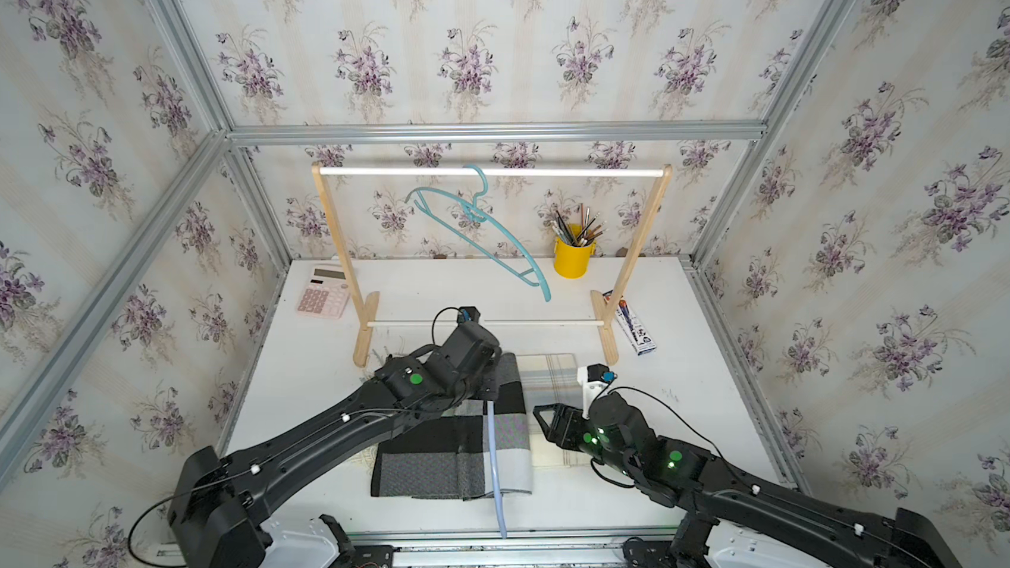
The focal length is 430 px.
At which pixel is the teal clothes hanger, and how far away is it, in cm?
(523, 276), 82.1 cm
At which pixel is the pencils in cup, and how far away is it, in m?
(589, 229), 1.141 m
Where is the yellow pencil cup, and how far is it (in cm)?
(571, 261), 116.7 cm
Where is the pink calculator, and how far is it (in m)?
(324, 292), 1.129 m
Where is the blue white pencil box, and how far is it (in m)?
(642, 341), 1.045 m
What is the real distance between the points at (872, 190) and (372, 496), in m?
1.049
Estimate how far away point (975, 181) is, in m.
0.608
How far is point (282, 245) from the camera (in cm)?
120.9
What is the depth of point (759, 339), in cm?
103.7
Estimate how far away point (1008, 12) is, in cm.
57.3
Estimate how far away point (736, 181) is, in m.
1.068
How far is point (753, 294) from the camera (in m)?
1.065
